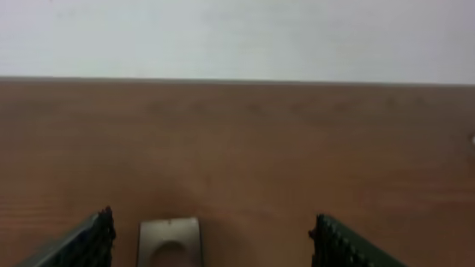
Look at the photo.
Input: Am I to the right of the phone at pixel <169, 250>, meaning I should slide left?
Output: Yes
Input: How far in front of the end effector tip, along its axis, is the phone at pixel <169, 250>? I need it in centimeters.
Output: 16.8 cm
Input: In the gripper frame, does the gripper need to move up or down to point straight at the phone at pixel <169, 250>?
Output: Down
